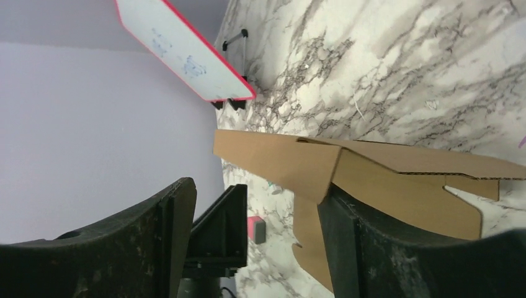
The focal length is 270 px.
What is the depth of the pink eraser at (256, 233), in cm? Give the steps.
Real size ≈ 5.1 cm
Edge pixels: (256, 216), (256, 243)
Apparent size = 243 - 216 = 27 px
Depth = focal length · real size / apparent size = 270 · 5.1 / 27 = 51.0 cm
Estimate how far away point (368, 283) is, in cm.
7.6
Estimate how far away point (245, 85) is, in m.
0.444
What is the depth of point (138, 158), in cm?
73.3
